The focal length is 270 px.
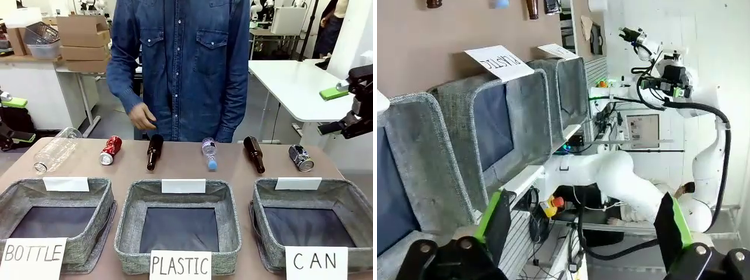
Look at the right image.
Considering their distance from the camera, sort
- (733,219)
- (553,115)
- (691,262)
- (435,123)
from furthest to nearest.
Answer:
(733,219) > (553,115) > (435,123) > (691,262)

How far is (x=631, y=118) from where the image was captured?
7.817ft

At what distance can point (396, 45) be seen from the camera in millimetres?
352

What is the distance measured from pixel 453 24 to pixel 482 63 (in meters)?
0.124

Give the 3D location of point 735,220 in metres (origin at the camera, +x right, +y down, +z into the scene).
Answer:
(2.177, 1.018, 2.861)

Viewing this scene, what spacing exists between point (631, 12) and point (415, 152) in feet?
8.039

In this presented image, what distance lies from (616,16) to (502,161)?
7.278 feet

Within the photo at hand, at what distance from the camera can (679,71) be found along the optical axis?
72.4cm

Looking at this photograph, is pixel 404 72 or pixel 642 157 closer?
pixel 404 72

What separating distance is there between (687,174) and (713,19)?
1651 millimetres

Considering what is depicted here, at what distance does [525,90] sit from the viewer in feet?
2.185

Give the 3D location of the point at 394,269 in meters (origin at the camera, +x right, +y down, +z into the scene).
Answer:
(-0.233, 0.175, 0.294)

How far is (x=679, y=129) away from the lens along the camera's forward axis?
8.501 feet

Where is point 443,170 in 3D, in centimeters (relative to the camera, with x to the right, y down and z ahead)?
(-16.4, 4.2, 34.4)

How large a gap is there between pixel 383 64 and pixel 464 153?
0.187 metres

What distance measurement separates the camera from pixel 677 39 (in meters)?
2.304

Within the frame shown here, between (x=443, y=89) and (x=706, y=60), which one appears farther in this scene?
(x=706, y=60)

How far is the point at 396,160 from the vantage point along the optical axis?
1.112 feet

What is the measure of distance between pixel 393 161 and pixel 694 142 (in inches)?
109.15

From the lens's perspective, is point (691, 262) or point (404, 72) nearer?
point (691, 262)

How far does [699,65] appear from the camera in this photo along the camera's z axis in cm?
234.6

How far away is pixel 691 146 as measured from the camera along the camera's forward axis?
8.611 ft

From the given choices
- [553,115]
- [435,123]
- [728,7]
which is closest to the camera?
[435,123]
